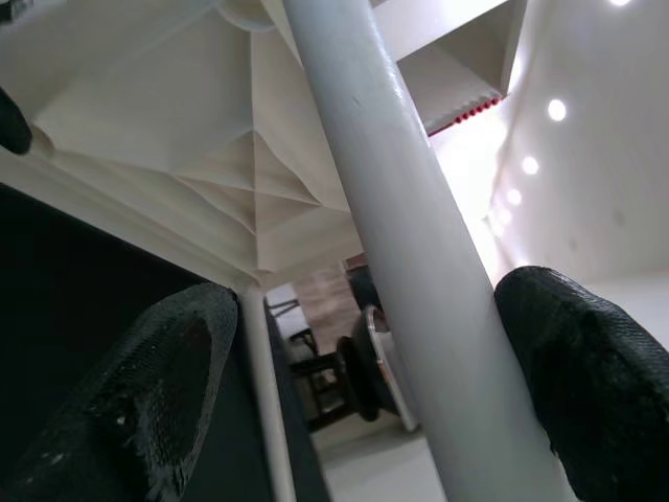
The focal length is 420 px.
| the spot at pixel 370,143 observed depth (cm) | 10 |
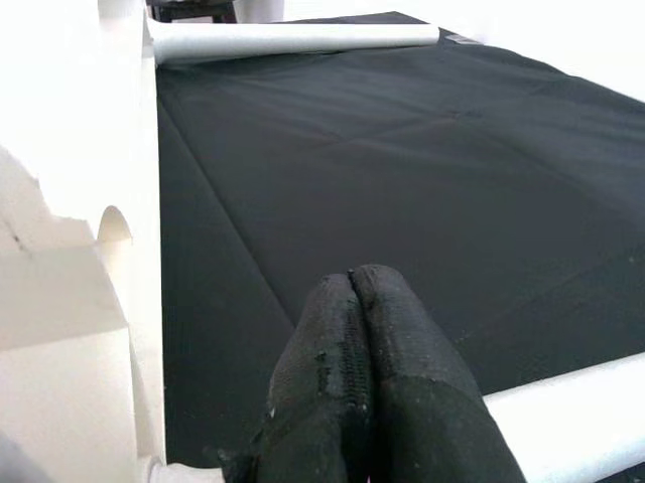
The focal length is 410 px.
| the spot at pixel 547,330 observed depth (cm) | 28 |
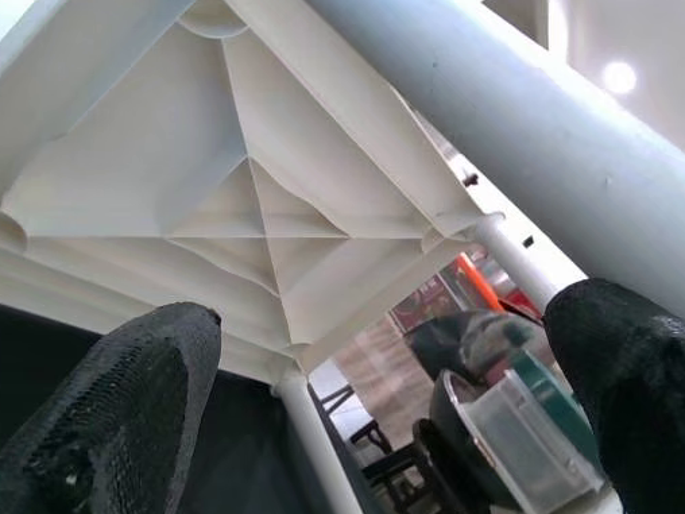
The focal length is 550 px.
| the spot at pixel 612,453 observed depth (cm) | 8 |
